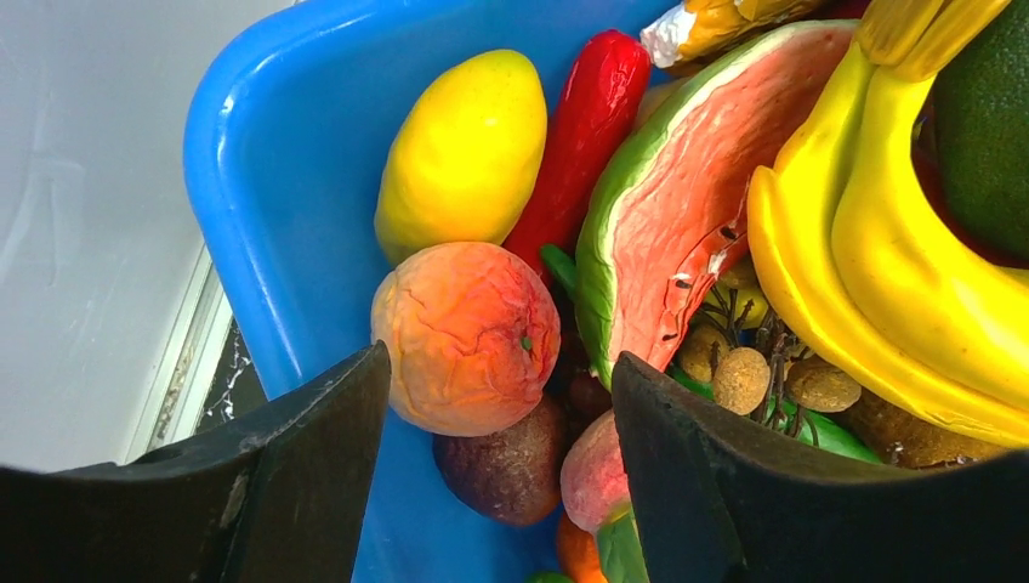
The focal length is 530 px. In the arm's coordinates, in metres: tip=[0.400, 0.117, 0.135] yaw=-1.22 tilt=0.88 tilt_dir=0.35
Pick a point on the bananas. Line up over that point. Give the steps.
Bananas: at (874, 279)
Where the gripper would land: (498, 361)
Offset right in the image ~ 0.092 m
Offset up in the image ~ 0.023 m
Image right, in the arm's axes = (cos(yaw), sin(yaw)) = (cos(-1.22), sin(-1.22)) = (0.344, -0.939)
Image up, in the arm's axes = (-sin(yaw), cos(yaw)) = (0.939, 0.344)
Move = offset right * image right + offset up * image up = 0.092 * (0.344, -0.939) + 0.023 * (0.939, 0.344) = (0.053, -0.078) m
Goal = tip + move = (0.400, 0.117) + (0.053, -0.078) = (0.453, 0.039) m
Length of the move = sqrt(0.053**2 + (-0.078)**2) = 0.094 m
Lined up before moving (within 0.02 m)? 0.094 >= 0.02, so no
